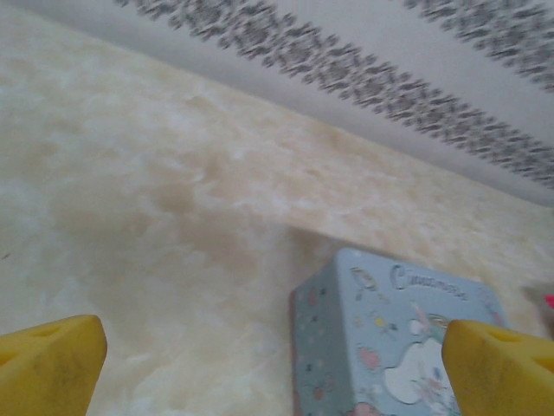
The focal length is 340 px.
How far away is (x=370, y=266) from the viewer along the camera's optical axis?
25.4 centimetres

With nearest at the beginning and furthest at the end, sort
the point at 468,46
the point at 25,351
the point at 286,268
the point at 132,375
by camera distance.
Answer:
the point at 25,351 → the point at 132,375 → the point at 286,268 → the point at 468,46

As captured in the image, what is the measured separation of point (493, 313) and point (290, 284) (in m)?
0.17

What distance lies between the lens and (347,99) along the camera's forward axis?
1.594ft

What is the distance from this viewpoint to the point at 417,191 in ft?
1.65

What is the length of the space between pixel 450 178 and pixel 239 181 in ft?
1.33

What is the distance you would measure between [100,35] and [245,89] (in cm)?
18.1

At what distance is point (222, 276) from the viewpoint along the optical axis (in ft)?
0.92

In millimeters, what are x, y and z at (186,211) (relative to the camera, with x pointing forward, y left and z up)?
(302, 75, -1)

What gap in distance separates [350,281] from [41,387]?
0.651ft

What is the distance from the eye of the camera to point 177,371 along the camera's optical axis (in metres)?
0.23

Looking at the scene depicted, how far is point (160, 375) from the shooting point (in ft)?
0.72

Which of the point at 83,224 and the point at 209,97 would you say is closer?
the point at 83,224

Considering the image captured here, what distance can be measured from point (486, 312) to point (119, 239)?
0.30 metres

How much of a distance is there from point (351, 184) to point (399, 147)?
17.3cm

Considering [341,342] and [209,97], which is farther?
[209,97]

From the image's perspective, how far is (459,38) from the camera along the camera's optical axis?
42.5 cm

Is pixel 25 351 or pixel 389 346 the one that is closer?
pixel 25 351

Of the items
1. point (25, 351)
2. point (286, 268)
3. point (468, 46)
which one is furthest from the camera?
point (468, 46)

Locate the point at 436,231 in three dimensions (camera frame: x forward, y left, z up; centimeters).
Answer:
(46.2, -22.5, -2.9)

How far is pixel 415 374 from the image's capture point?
0.22 meters

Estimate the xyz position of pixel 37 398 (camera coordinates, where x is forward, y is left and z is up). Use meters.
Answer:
(0.067, 0.046, -0.037)

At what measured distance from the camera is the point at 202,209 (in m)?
0.31
